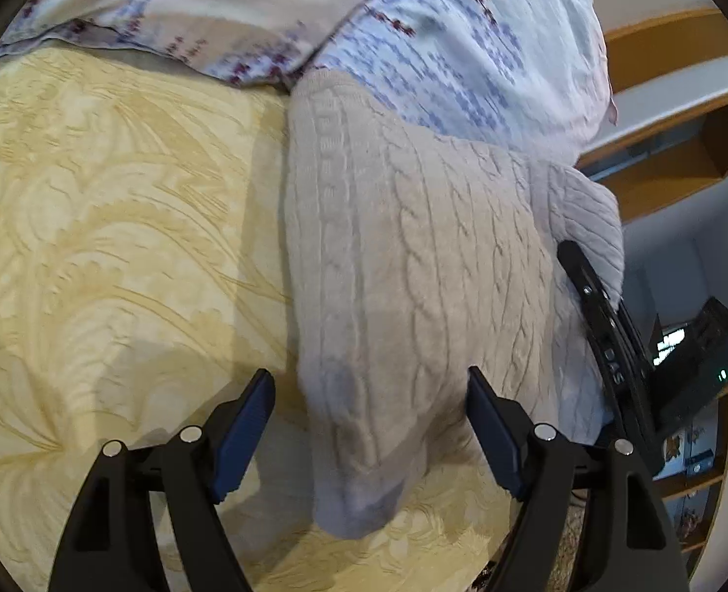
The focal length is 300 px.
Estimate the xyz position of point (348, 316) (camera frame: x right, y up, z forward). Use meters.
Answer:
(-0.006, -0.008, 0.114)

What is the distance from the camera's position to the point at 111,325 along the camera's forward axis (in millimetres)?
79

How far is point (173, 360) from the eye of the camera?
94 mm

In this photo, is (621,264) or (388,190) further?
(621,264)

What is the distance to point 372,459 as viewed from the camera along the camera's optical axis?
0.317 feet

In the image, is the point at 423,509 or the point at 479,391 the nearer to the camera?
the point at 479,391

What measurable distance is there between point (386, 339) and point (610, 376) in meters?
0.134

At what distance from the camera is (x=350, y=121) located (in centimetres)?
13.1

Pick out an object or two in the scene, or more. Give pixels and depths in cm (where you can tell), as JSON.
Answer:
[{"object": "floral pillow", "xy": [468, 51], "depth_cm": 17.0}, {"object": "yellow bedspread", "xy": [101, 222]}, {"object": "beige cable-knit sweater", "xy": [410, 271]}, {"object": "wooden shelf", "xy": [665, 173]}]

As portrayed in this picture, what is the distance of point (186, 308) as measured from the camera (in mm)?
104

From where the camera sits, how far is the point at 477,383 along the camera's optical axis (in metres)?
0.104

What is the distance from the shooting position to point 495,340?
0.461 ft

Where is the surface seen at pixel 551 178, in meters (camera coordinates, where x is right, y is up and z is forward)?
(0.134, 0.085, 0.174)

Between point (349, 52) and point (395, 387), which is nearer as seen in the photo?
point (395, 387)

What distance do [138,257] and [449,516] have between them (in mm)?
246

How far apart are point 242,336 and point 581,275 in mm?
197

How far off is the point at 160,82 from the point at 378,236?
0.512 ft

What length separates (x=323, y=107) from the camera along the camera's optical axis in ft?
0.458
